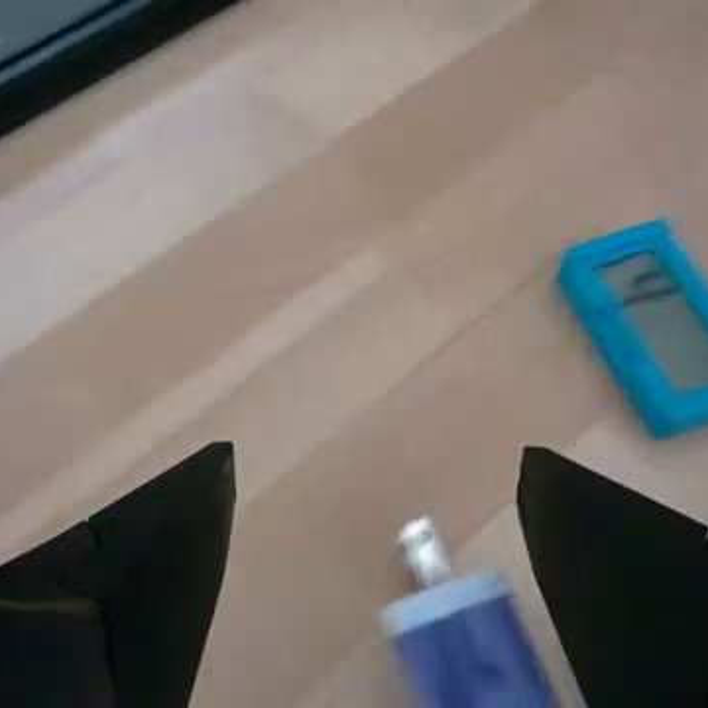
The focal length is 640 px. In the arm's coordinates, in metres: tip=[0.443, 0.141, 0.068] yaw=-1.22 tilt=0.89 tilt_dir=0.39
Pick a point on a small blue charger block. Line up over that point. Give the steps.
Small blue charger block: pixel (695, 372)
Going straight down, the gripper lands at: (367, 568)
Error right in the picture: about 0.094 m
Error up in the picture: about 0.049 m
Picture right, in the arm's axes = (cos(yaw), sin(yaw)) = (cos(-1.22), sin(-1.22)) = (0.344, -0.939)
Picture up, in the arm's axes = (-sin(yaw), cos(yaw)) = (0.939, 0.344)
Move = error right * picture right + error up * picture up = 0.094 * (0.344, -0.939) + 0.049 * (0.939, 0.344) = (0.078, -0.071) m
Target = tip + move = (0.443, 0.141) + (0.078, -0.071) = (0.521, 0.070) m
Length of the move = sqrt(0.078^2 + (-0.071)^2) = 0.105 m
Lined up before the move (within 0.02 m)? 0.105 >= 0.02, so no
